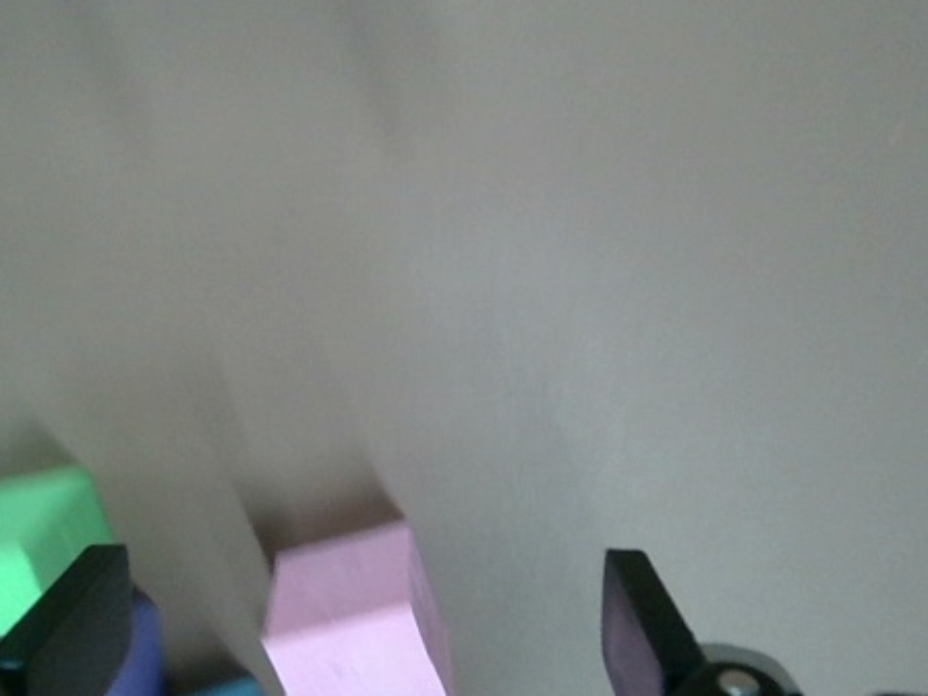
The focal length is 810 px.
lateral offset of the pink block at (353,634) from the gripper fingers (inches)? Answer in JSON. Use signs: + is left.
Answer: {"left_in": 0.5}
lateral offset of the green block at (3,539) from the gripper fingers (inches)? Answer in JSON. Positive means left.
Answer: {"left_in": 5.7}
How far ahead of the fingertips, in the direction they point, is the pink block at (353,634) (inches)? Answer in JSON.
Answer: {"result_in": 4.6}
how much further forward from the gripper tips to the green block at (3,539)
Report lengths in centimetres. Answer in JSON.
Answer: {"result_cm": 13.2}
